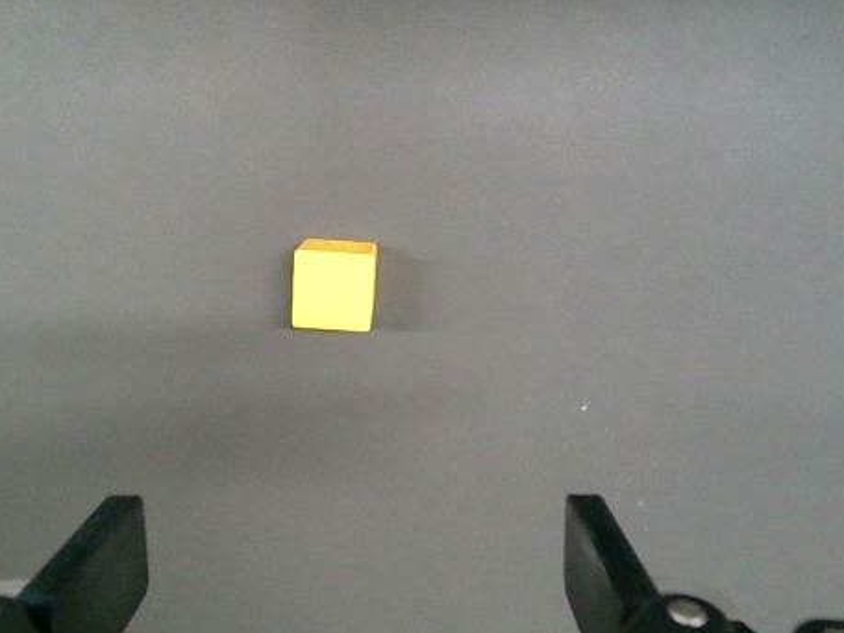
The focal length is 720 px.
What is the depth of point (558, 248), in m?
0.489
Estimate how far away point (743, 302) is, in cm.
49.5
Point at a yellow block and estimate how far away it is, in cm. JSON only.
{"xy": [332, 269], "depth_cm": 43.2}
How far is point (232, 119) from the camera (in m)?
0.475
